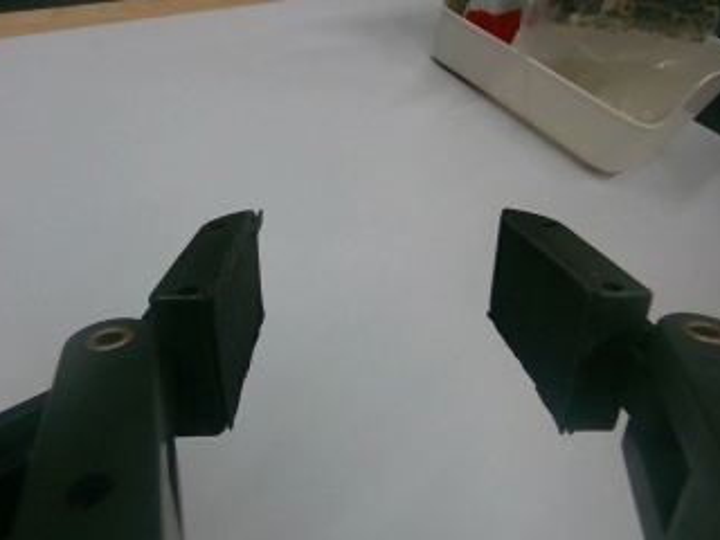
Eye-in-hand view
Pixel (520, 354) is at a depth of 101 mm.
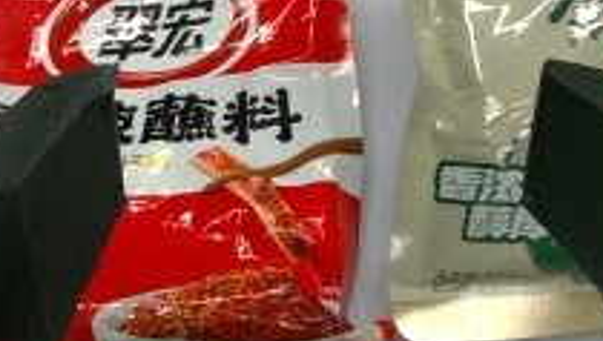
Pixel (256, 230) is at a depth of 177 mm.
